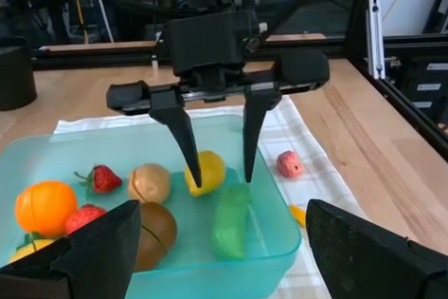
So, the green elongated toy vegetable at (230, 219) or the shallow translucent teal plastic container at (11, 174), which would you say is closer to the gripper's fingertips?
The green elongated toy vegetable.
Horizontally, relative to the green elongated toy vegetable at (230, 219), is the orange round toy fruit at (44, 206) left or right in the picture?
Left.
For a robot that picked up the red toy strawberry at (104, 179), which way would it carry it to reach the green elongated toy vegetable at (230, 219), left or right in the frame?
Right.
